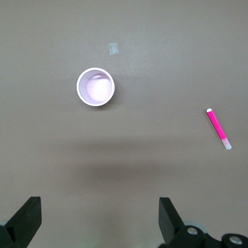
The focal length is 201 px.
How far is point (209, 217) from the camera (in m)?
0.618
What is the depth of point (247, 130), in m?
0.568
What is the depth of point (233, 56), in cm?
53.7
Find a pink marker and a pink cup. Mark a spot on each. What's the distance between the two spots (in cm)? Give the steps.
Pink marker: pixel (219, 128), depth ≈ 56.1 cm
Pink cup: pixel (95, 87), depth ≈ 56.6 cm
Gap across the image ≈ 36.9 cm
Depth gap = 56.6 - 56.1 = 0.5 cm
Distance = √(gap across the image² + depth gap²) = √(36.9² + 0.5²) = 36.9 cm
